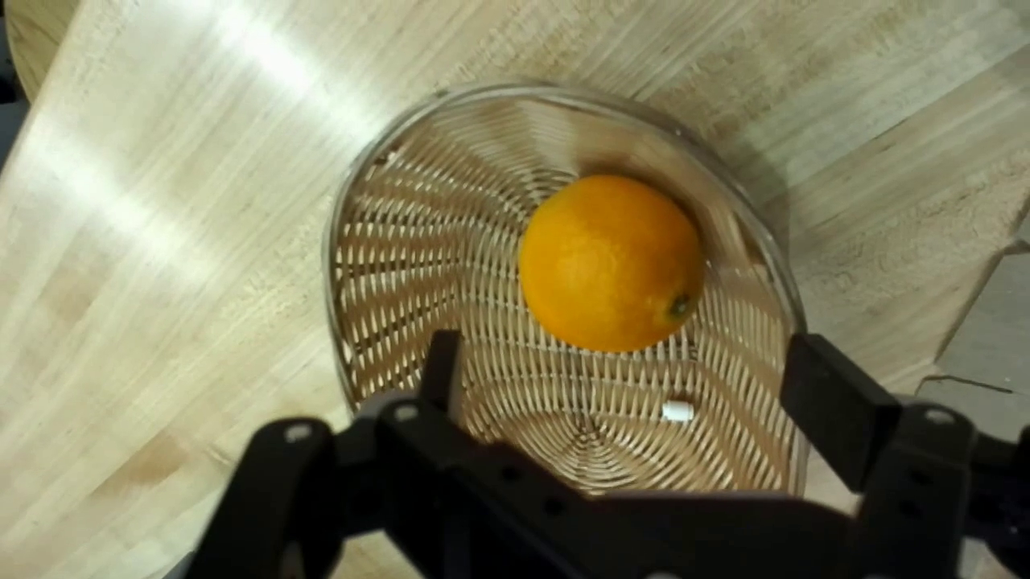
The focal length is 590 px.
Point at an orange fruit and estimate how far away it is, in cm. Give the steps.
Pixel: (611, 265)
Endpoints: (599, 351), (623, 176)
Size in pixels = sqrt((623 - 599)^2 + (351 - 176)^2) = 177 px
Real size ≈ 5.6 cm
Depth = focal length * real size / size in pixels = 590 * 5.6 / 177 = 18.7 cm
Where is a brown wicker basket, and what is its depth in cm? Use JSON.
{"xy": [342, 265], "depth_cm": 20.6}
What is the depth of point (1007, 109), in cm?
17.1
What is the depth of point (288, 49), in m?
0.231
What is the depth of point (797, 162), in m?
0.195
